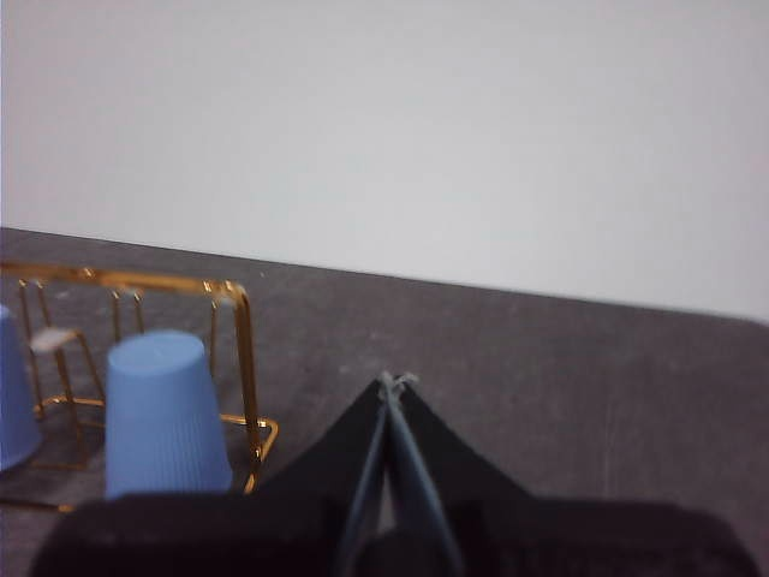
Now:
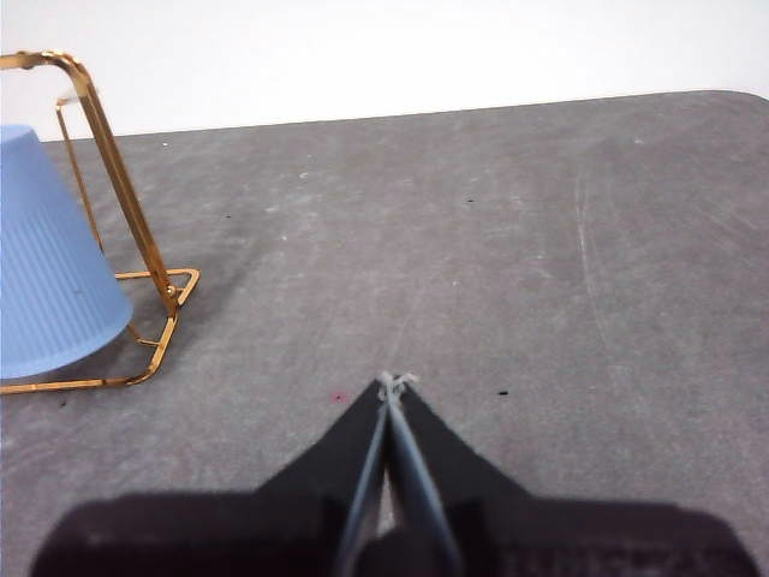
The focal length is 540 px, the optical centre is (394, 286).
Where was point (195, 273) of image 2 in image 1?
[275, 427]
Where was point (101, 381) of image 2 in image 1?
hidden
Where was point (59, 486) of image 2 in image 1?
out of view
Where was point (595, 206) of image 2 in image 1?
[623, 432]
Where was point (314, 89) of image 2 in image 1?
[394, 251]
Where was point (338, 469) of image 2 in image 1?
on the gripper
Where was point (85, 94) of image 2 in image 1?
[246, 314]
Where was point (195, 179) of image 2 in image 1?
[283, 321]
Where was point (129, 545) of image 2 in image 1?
on the gripper
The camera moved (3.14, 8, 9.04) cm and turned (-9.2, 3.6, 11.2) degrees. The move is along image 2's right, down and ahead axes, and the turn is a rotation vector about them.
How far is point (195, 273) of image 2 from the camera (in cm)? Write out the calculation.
Same point in image 1: (275, 427)
Lens distortion: small
Corrected for the turn = (275, 427) rotated by (9.2, -3.6, -11.2) degrees = (264, 362)
Disparity in y = 362 − 273 = 89 px
Pixels from centre = 362 − 286 = 76 px
Depth = (focal length × move down − pixels from centre × move ahead) ÷ disparity = (540 × 8 − 76 × 9.04) ÷ 89 = (4320 − 687.04) ÷ 89 = 3632.96 ÷ 89 = 40.8 cm
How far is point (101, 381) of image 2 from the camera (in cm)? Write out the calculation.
Same point in image 1: hidden, so can't triangulate
Estimated depth ≈ 32.0 cm
